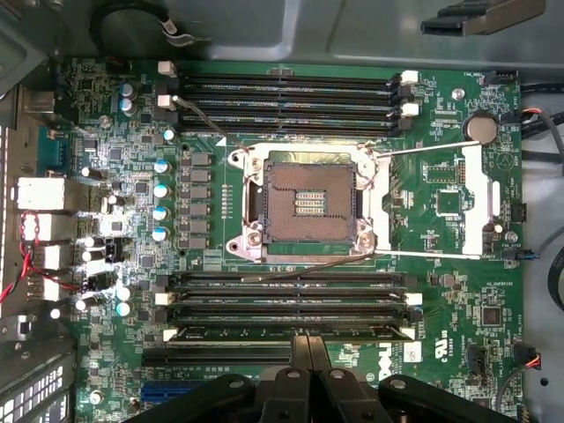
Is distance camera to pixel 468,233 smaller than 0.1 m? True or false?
False.
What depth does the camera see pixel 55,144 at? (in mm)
Approx. 210 mm.
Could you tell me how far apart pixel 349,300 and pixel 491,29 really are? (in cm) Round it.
Approx. 17 cm.
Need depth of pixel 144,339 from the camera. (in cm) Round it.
Approx. 22 cm.
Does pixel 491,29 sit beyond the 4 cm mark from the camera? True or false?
True.
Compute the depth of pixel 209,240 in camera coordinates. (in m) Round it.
Approx. 0.22 m.
